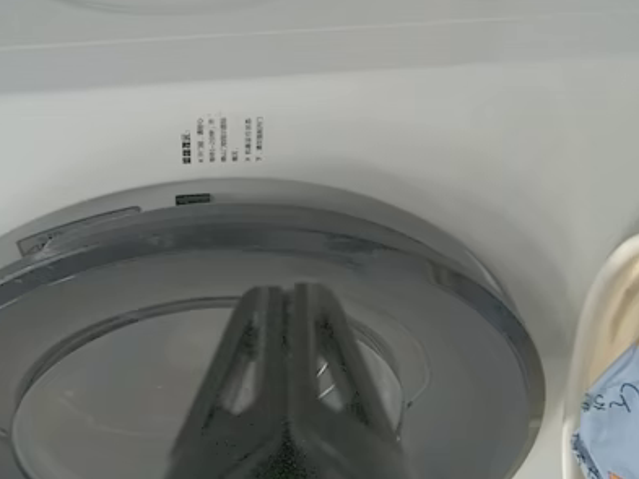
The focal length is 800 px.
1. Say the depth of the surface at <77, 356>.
557 mm
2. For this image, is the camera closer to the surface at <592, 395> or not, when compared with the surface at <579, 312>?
yes
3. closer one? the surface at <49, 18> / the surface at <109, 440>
the surface at <49, 18>
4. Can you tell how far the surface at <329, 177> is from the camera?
473 mm
